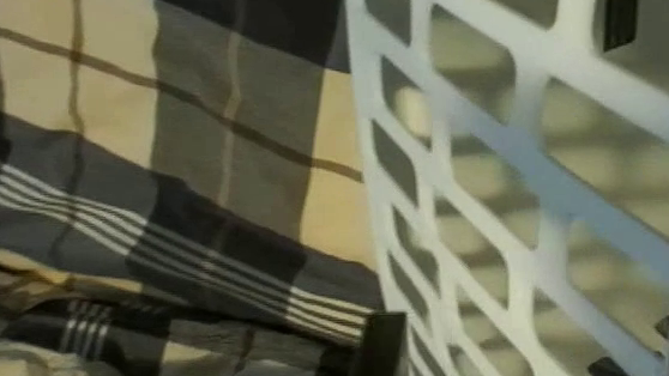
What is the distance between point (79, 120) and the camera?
798 mm

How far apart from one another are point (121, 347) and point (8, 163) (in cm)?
20.1

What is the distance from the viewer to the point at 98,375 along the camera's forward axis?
763mm

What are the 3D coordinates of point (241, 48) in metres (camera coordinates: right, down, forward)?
(-0.066, -0.103, 0.677)

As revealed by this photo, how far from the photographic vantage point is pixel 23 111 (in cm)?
82.5

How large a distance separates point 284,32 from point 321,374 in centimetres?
28.1

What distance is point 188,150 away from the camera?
0.751m

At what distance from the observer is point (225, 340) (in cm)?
79.1

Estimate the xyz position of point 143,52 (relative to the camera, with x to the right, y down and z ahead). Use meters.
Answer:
(-0.146, -0.106, 0.728)

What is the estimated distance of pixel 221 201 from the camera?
2.481 feet

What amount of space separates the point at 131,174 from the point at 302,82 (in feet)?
0.708

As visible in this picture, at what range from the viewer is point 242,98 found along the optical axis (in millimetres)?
695

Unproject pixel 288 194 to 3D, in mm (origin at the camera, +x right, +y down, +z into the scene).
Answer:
(-35, 6, 713)

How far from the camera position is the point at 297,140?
68.6 centimetres

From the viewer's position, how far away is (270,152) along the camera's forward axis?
0.704 m

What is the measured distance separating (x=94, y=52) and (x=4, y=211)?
0.215 metres
